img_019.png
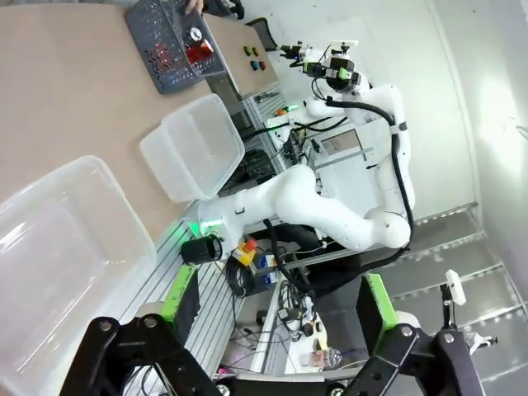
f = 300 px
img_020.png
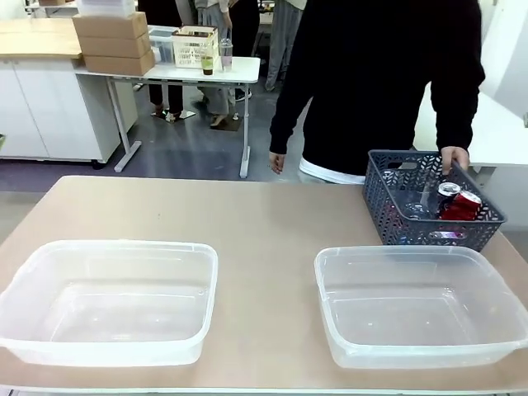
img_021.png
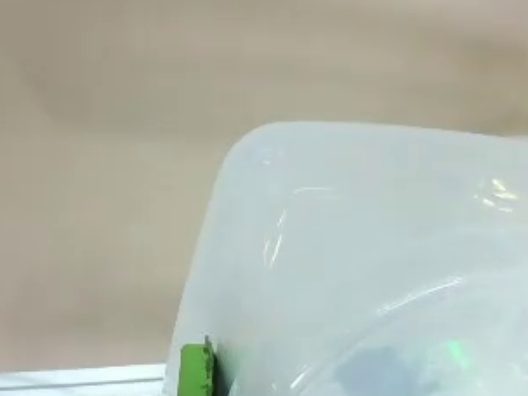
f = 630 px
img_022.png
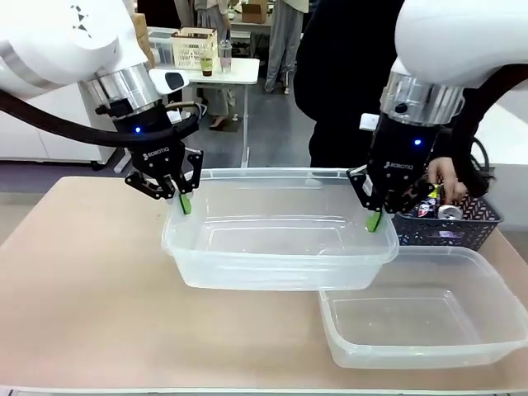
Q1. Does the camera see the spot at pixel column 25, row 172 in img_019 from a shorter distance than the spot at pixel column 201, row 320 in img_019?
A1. yep

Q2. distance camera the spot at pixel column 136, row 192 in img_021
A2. 0.34 m

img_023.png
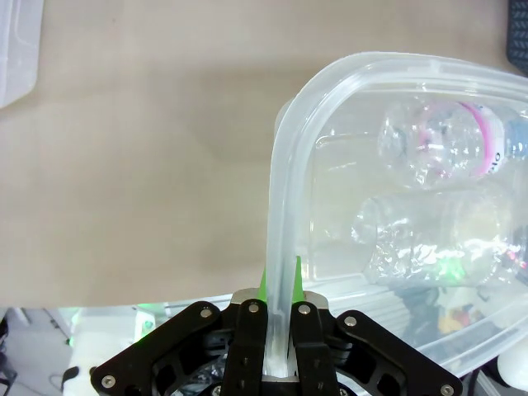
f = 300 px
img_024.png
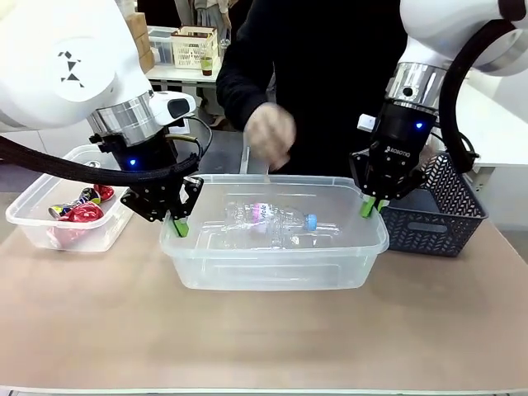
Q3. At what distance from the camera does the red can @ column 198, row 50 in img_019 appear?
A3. 0.84 m

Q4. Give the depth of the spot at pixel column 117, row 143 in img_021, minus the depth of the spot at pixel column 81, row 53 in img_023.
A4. 0.10 m

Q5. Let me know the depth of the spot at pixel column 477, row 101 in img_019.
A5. 2.53 m

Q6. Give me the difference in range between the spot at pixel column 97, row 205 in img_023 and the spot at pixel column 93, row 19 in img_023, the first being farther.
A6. 0.08 m

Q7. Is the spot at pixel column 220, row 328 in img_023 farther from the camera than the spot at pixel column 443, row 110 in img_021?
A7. nope

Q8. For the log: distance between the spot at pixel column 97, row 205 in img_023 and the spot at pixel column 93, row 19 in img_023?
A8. 0.20 m

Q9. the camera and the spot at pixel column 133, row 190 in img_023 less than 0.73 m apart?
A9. yep

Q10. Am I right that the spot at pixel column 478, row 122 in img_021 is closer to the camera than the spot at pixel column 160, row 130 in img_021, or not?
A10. nope

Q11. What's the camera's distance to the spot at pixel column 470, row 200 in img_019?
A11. 3.42 m

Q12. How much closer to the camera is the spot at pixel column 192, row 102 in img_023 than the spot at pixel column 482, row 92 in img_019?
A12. 2.09 m

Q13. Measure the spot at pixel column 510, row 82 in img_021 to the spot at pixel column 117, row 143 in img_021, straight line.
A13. 0.26 m

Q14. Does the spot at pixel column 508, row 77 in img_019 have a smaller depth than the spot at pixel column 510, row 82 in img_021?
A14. nope

